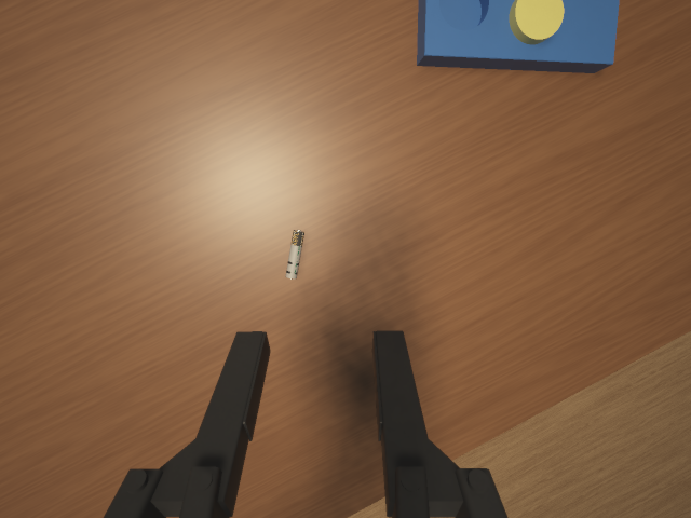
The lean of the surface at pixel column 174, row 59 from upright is 90 deg.
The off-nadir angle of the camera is 10 deg.
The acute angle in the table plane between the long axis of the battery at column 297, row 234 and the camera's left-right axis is 79 deg.
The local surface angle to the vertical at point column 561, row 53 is 90 deg.
